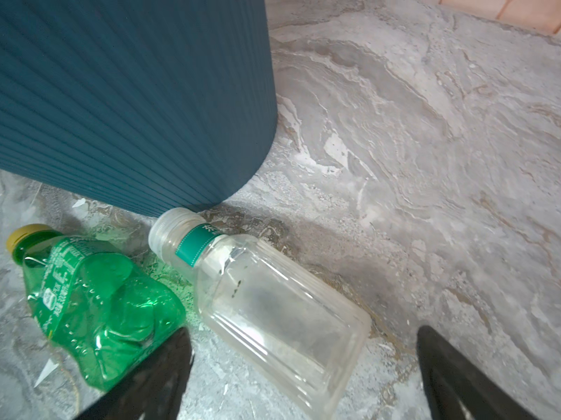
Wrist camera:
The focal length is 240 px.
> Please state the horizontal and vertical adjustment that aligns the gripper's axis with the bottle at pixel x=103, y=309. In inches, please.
It's 4.7 in to the left and 1.2 in down in the gripper's frame.
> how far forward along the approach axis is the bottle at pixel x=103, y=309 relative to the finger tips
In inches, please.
Approx. 1.6 in.
